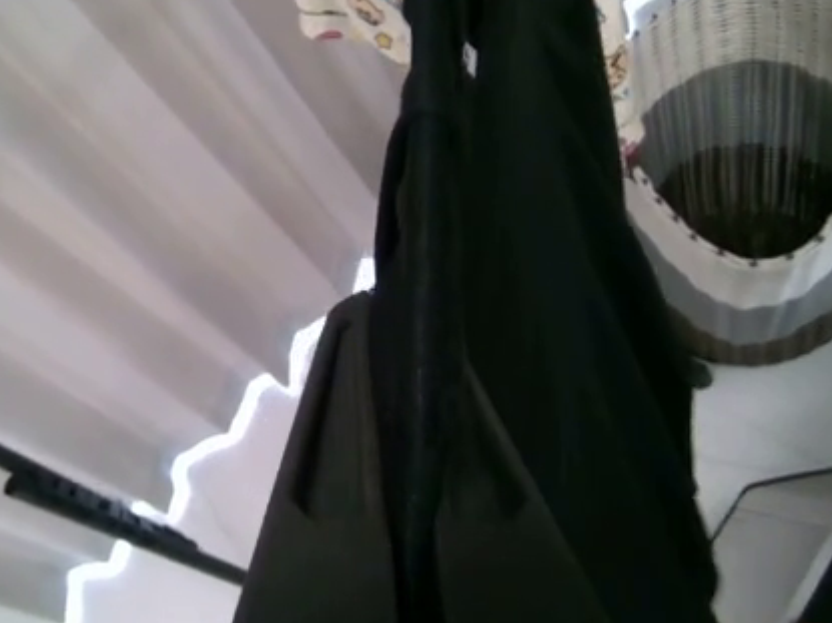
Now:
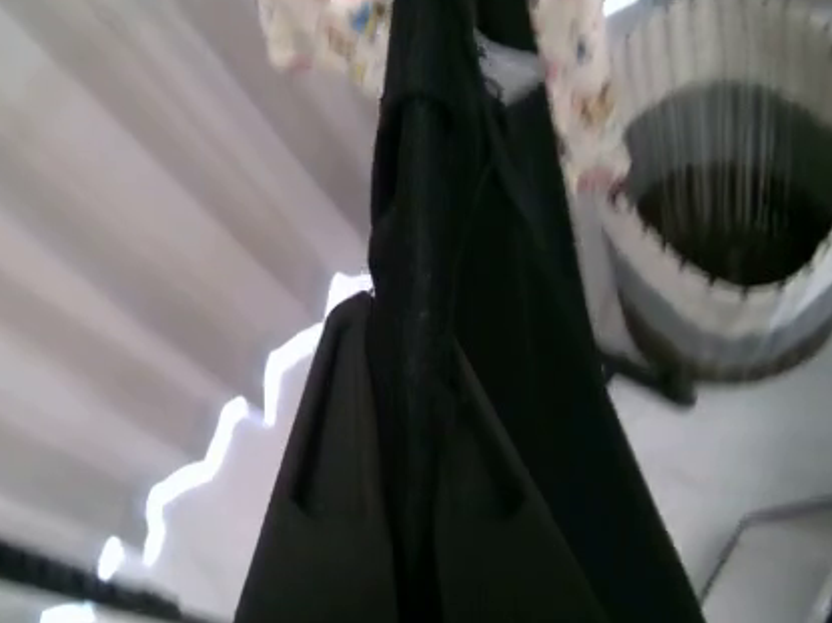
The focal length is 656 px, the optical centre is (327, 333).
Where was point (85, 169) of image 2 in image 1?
[123, 137]
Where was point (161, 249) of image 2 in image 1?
[194, 218]
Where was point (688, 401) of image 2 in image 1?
[705, 379]
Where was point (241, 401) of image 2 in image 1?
[267, 373]
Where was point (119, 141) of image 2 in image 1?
[156, 111]
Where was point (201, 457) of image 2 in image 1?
[227, 423]
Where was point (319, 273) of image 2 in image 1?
[349, 251]
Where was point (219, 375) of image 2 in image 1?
[246, 347]
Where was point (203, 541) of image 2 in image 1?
[226, 503]
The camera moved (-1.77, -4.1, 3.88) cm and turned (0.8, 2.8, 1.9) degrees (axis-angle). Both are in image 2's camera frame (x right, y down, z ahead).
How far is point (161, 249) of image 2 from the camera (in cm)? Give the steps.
Same point in image 1: (194, 218)
Lens distortion: small
Without the rotation = (194, 218) rotated by (-0.8, -2.8, -1.9) degrees = (157, 231)
Parallax in y = 231 - 249 = -18 px
Pixels from centre = 231 - 333 = -102 px
Depth = (focal length · move down - pixels from centre · move ahead) / parallax = (656 · (-4.1) - (-102) · 3.88) / (-18) = (-2689.6 - (-395.76)) / (-18) = -2293.84 / (-18) = 127.4 cm
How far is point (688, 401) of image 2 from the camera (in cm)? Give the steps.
Same point in image 1: (705, 379)
Lens distortion: small
Without the rotation = (705, 379) rotated by (-0.8, -2.8, -1.9) degrees = (665, 375)
Parallax in y = 375 - 401 = -26 px
Pixels from centre = 375 - 333 = 42 px
Depth = (focal length · move down - pixels from centre · move ahead) / parallax = (656 · (-4.1) - 42 · 3.88) / (-26) = (-2689.6 - 162.96) / (-26) = -2852.56 / (-26) = 109.7 cm
